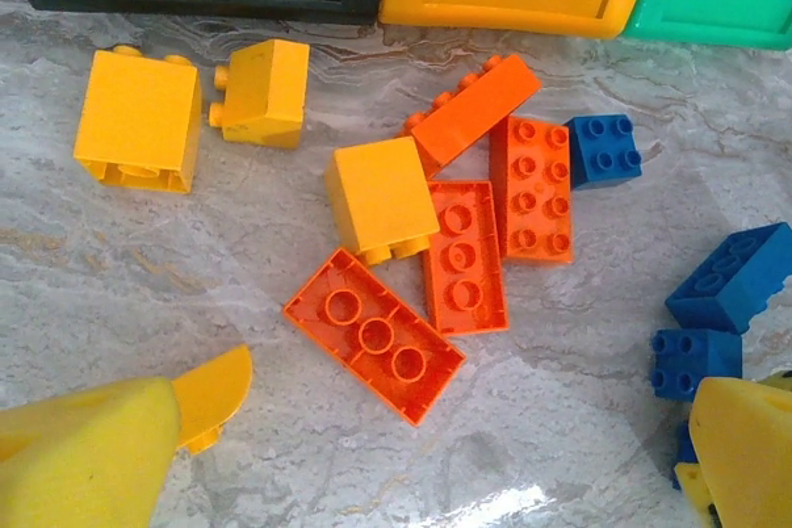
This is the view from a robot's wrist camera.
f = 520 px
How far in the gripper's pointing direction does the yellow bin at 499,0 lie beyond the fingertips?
0.169 meters.
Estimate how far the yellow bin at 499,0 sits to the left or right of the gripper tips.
0.028 meters to the right.
